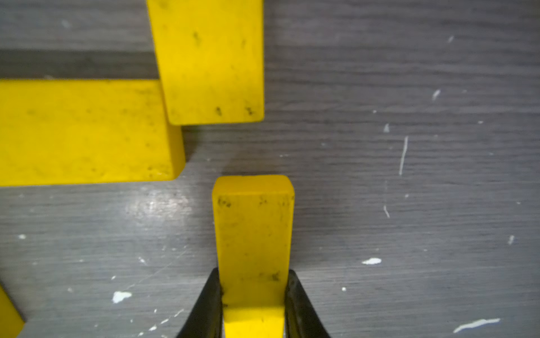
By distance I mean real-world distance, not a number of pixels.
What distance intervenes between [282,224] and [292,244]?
28 millimetres

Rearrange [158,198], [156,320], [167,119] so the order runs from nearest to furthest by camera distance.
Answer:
[167,119], [158,198], [156,320]

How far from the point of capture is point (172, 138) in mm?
61

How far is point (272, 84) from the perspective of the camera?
6.6 cm

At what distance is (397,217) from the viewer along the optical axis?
0.302ft

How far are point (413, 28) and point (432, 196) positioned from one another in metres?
0.068

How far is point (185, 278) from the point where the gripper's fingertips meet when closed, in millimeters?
40

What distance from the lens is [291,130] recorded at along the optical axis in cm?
7.3

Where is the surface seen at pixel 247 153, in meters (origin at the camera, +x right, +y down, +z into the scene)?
(-0.006, -0.006, 0.075)

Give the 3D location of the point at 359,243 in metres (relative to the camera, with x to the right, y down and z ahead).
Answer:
(0.049, 0.035, 0.096)

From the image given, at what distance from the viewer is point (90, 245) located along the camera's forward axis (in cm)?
8.5

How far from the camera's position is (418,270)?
0.349ft

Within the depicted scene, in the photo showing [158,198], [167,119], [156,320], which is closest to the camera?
[167,119]

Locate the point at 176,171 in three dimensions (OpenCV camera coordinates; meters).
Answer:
(-0.029, 0.001, 0.063)

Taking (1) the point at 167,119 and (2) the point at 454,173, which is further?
(2) the point at 454,173

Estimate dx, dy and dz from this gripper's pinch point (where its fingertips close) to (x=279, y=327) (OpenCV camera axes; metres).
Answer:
(0.007, 0.018, -0.006)

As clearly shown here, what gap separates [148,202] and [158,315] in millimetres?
67

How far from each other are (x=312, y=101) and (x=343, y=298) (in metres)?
0.104

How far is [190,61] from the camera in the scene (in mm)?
51

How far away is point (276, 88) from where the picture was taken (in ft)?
0.220

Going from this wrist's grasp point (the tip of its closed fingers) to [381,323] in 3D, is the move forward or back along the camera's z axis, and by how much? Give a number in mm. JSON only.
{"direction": "forward", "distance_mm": 26}

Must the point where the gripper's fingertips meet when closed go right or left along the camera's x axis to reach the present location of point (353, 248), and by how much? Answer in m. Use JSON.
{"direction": "right", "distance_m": 0.046}

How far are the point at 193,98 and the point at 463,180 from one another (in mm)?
121

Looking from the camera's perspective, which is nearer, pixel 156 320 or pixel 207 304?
pixel 207 304

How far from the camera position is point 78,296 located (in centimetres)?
9.5

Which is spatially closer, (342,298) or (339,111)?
(339,111)
